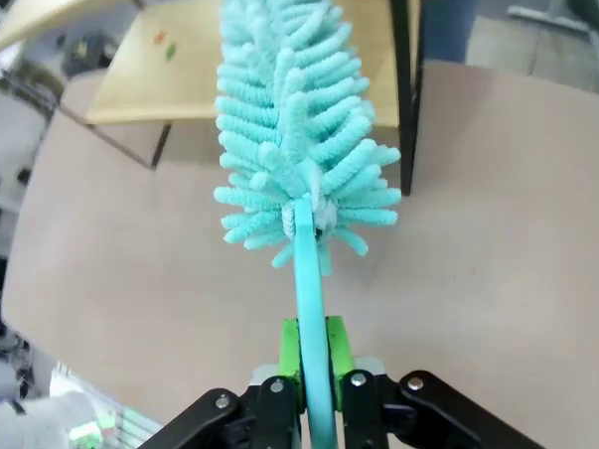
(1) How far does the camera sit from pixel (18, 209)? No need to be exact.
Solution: The camera is 159 centimetres from pixel (18, 209).
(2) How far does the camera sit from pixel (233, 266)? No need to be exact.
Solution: The camera is 47 centimetres from pixel (233, 266).
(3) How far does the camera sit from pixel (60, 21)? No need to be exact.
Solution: The camera is 21 centimetres from pixel (60, 21).
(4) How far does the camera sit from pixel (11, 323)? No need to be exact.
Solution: The camera is 58 centimetres from pixel (11, 323).
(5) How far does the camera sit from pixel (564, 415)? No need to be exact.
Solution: The camera is 30 centimetres from pixel (564, 415).
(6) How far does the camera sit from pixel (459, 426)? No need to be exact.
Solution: The camera is 8 centimetres from pixel (459, 426).
